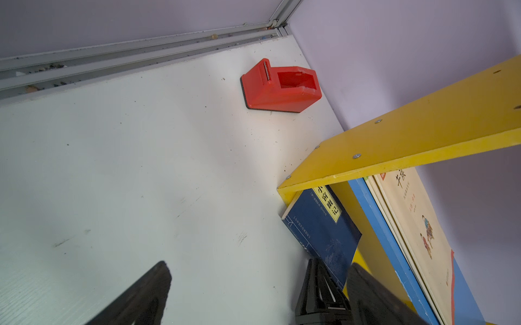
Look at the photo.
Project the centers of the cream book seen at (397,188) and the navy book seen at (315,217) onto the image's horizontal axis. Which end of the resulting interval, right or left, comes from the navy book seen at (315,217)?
left
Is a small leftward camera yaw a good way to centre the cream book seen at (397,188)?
no
